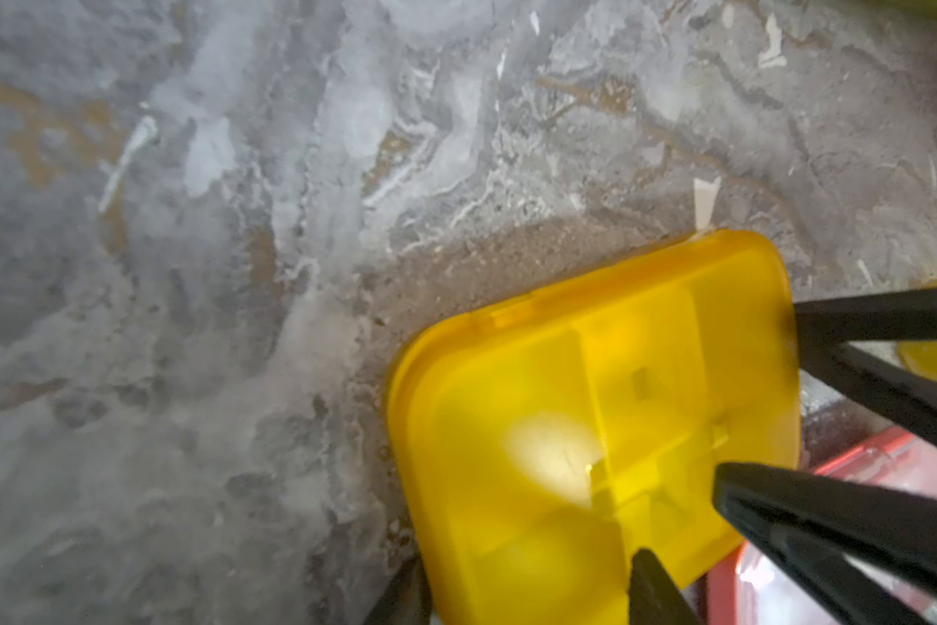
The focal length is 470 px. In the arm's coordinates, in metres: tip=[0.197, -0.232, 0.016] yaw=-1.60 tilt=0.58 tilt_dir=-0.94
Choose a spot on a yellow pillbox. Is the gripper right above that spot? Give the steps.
Yellow pillbox: pixel (565, 432)
Spot straight below the gripper: (527, 574)
Error right in the picture ≈ 0.003 m
Error up in the picture ≈ 0.030 m
Picture right, in the arm's axes = (cos(yaw), sin(yaw)) = (cos(-1.60), sin(-1.60)) = (-0.029, -1.000)
Picture up, in the arm's axes = (-sin(yaw), cos(yaw)) = (1.000, -0.029)
Move = error right × picture right + error up × picture up = 0.003 × (-0.029, -1.000) + 0.030 × (1.000, -0.029) = (0.030, -0.004) m
Target = tip + move = (0.197, -0.232) + (0.030, -0.004) = (0.227, -0.236) m
Distance to move = √(0.030² + (-0.004)²) = 0.030 m
Lined up (within 0.02 m)? 0.030 ≥ 0.02, so no
